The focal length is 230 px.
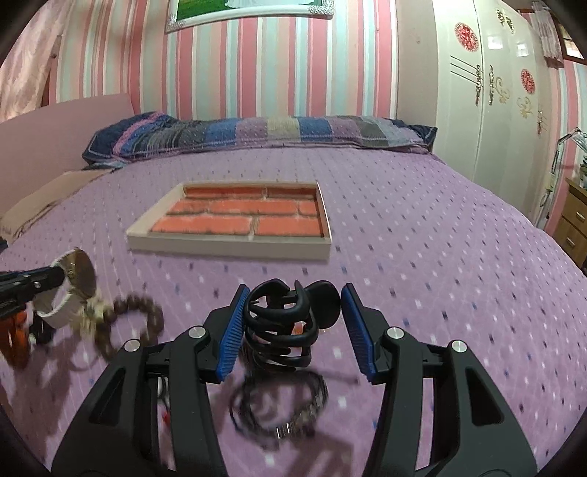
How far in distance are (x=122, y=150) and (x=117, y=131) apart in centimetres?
25.2

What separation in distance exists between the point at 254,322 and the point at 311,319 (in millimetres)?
25

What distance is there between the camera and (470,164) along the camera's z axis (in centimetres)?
112.2

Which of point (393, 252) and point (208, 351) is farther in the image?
point (393, 252)

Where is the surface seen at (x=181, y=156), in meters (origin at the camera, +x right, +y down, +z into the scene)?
(-0.563, -0.389, 1.003)

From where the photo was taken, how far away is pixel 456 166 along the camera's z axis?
1.139 m

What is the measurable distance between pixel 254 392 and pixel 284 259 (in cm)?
19.0

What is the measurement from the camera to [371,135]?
1109 millimetres

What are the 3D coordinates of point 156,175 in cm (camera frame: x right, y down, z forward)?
(-52.2, -22.4, 73.4)

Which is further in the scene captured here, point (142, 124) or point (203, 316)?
point (142, 124)

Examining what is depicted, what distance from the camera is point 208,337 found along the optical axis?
0.069 m

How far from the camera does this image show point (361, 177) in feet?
2.119

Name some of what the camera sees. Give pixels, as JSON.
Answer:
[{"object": "brown bead bracelet", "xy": [135, 323]}, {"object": "white wardrobe", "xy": [488, 92]}, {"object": "dark bracelet", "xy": [282, 407]}]

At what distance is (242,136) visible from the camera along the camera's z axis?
1051 millimetres

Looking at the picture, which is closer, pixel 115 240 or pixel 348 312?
pixel 348 312

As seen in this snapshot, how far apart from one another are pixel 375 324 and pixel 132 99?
233.3cm

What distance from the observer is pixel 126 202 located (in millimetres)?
515

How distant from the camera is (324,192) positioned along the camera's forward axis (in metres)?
0.538
